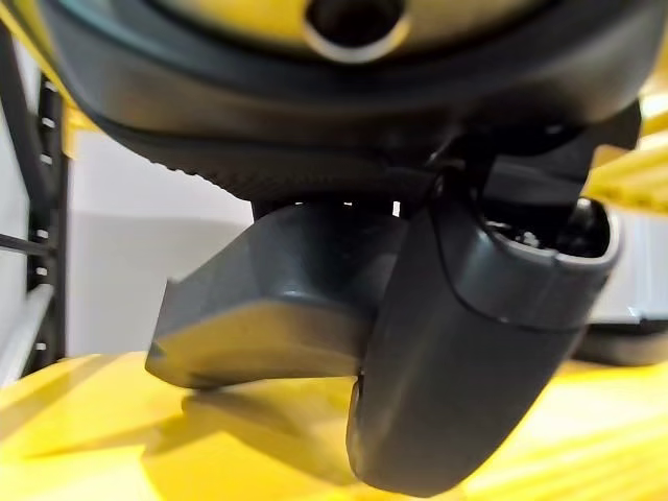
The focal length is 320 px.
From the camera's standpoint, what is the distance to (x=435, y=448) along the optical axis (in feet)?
0.234

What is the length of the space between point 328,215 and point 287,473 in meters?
0.113

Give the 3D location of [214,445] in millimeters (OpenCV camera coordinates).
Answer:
(-65, 88, 152)

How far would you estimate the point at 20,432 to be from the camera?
6.78 inches

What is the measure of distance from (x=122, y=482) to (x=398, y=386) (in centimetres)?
14.1

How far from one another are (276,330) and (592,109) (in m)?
0.085

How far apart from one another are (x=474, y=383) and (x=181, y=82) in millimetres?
71

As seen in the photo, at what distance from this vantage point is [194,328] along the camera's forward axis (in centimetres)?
11.7

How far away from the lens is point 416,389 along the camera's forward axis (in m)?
0.064

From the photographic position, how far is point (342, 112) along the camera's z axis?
4.9 cm

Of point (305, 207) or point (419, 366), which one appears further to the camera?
point (305, 207)

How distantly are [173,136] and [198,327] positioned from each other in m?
0.078

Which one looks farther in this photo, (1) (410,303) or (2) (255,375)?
(2) (255,375)

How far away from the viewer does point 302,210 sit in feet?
0.316

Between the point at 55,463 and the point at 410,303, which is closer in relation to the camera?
the point at 410,303

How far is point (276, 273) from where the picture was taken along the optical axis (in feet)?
0.283

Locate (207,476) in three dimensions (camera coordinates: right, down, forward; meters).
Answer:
(-0.061, 0.092, 0.135)

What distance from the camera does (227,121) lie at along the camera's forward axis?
5.2cm

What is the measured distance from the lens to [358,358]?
87 millimetres

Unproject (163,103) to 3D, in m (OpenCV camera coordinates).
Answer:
(-0.030, -0.025, 0.050)

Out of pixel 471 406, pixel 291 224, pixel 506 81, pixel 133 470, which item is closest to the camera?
pixel 506 81

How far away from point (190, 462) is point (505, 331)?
0.505ft

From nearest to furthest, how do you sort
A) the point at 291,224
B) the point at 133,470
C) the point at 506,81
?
the point at 506,81 → the point at 291,224 → the point at 133,470
